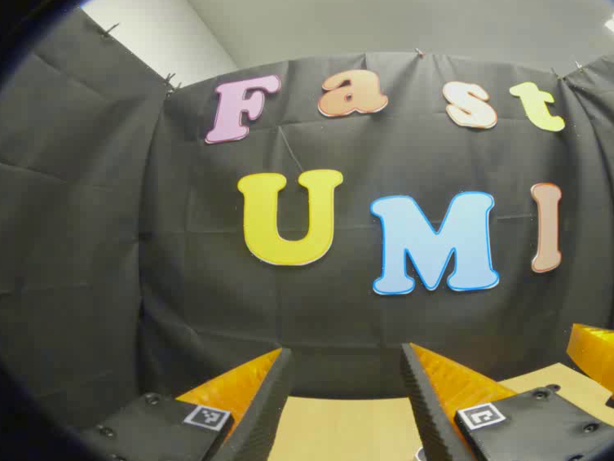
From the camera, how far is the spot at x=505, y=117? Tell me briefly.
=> Seen from the camera, the spot at x=505, y=117 lies at a depth of 53.2 centimetres.
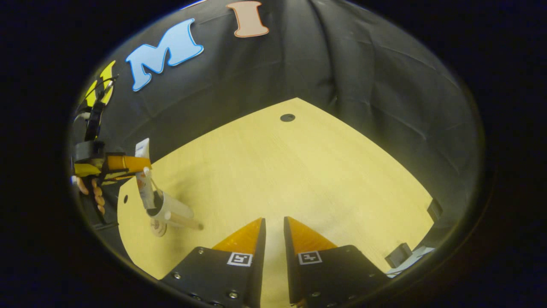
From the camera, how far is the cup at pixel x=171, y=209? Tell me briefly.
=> Seen from the camera, the cup at pixel x=171, y=209 lies at a depth of 20.7 centimetres.
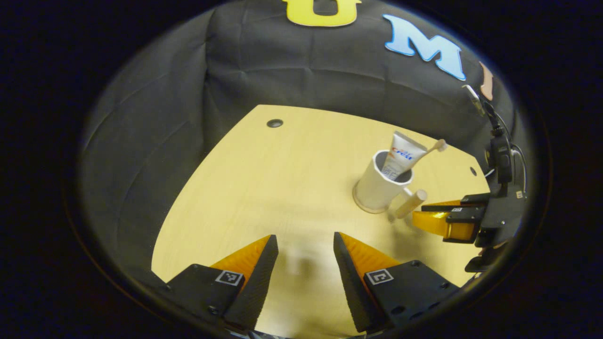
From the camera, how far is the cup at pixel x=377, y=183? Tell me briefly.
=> Seen from the camera, the cup at pixel x=377, y=183 lies at a depth of 21.5 centimetres.
